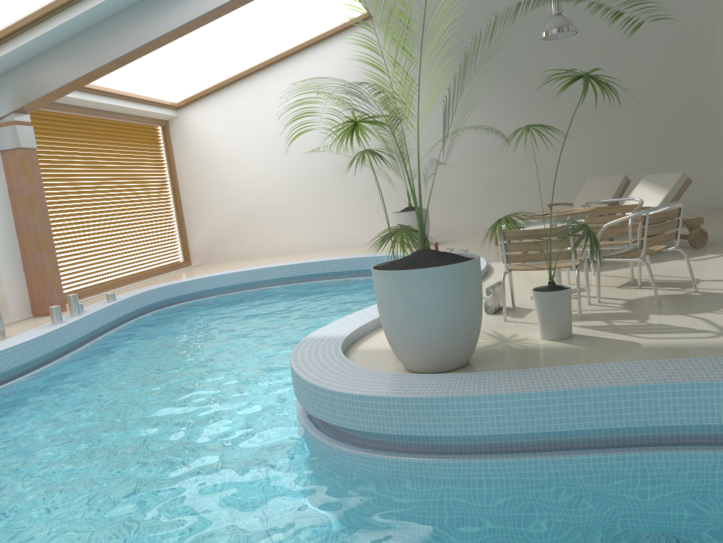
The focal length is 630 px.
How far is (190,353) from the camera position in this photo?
6.20 m

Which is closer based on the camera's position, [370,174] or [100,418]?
[100,418]

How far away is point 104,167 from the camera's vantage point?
10982 millimetres

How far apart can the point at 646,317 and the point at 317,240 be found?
872 centimetres

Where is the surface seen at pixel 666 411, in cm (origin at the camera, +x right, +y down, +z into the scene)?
(140, 64, 288)

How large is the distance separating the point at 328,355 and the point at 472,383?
1209 mm

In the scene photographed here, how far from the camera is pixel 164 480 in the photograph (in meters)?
3.30

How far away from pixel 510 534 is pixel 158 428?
256 centimetres

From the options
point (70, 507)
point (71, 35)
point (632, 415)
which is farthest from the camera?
point (71, 35)

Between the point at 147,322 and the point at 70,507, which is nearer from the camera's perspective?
the point at 70,507

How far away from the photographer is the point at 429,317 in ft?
11.5

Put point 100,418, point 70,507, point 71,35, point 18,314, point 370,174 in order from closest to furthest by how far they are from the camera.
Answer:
point 70,507 < point 100,418 < point 71,35 < point 18,314 < point 370,174

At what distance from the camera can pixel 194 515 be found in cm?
288

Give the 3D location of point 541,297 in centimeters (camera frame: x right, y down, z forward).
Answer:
(116, 17, 404)

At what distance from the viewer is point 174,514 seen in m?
2.92

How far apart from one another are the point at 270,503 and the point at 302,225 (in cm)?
988

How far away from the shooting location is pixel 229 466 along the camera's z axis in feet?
11.1

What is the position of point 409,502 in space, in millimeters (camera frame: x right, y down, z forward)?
(212, 1013, 2751)

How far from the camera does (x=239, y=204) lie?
12760 millimetres

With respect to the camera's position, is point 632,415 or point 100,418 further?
point 100,418

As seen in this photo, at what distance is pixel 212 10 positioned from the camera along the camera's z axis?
7222 millimetres

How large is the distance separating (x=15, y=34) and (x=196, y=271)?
212 inches

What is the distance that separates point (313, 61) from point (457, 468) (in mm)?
10375
